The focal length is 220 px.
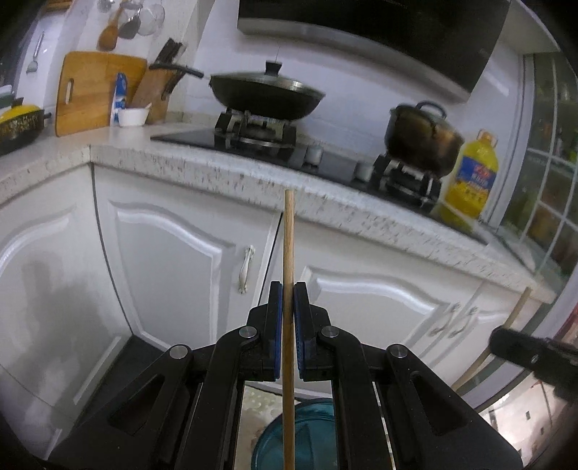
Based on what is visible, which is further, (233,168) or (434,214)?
(434,214)

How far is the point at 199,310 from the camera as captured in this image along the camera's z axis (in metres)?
0.470

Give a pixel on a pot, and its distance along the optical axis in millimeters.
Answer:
(421, 134), 412 millimeters

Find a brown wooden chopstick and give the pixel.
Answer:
(289,235)

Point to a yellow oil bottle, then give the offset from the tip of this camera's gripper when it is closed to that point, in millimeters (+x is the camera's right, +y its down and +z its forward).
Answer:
(469,180), offset (681, -240, 466)

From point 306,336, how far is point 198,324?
516 mm

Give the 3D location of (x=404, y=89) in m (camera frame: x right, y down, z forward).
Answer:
(0.452, -0.560, 0.625)

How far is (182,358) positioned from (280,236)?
0.293 meters

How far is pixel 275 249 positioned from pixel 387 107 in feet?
2.356

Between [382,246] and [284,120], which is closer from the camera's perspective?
[382,246]

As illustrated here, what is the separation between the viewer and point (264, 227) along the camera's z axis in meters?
0.341

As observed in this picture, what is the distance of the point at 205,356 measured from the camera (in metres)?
0.067

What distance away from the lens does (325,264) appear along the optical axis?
0.359 m

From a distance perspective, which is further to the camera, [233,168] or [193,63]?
[193,63]

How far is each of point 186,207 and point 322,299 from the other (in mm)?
290

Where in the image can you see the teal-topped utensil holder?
[310,434]

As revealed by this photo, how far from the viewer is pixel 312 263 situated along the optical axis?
362mm

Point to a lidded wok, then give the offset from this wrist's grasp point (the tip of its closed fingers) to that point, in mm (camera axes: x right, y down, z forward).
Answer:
[266, 94], offset (-44, -352, 293)

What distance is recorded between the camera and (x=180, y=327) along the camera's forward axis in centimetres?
53.5

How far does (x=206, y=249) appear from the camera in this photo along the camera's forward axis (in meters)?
0.382

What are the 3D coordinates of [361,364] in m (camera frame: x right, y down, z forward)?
(0.025, 0.042, 0.061)

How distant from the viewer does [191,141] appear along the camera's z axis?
36.9 cm
